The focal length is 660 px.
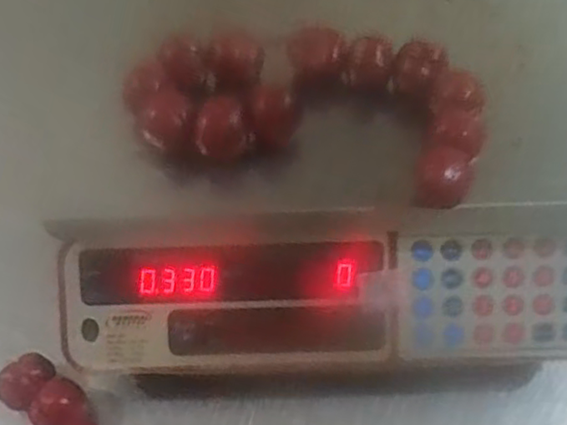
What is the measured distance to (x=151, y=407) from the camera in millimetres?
451

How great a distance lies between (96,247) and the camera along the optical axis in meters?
0.426

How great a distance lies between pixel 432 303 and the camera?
41.0cm

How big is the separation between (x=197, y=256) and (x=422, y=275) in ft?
0.470

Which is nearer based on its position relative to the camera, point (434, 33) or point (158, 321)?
point (158, 321)

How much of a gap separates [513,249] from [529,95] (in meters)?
0.107

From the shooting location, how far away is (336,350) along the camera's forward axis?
0.416 m

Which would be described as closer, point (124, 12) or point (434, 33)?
point (434, 33)

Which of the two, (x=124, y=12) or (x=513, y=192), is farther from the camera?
(x=124, y=12)

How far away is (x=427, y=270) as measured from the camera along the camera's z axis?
41.0 cm

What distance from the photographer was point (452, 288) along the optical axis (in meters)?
0.411

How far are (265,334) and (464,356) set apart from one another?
12.6 centimetres

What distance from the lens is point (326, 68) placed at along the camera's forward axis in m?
0.443

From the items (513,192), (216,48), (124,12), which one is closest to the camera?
(513,192)

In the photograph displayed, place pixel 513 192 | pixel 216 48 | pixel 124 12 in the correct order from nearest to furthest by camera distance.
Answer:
pixel 513 192, pixel 216 48, pixel 124 12

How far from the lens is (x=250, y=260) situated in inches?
16.63

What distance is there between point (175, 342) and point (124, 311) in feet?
0.128

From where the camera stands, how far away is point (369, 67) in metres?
0.438

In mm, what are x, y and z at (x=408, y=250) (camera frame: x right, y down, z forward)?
(78, 23, 409)

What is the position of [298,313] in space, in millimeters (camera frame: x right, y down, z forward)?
(10, 65, 420)

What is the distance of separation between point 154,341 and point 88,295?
52 mm

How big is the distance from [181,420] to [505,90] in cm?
31.2

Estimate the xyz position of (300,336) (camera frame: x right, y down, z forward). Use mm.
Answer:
(11, 80, 419)
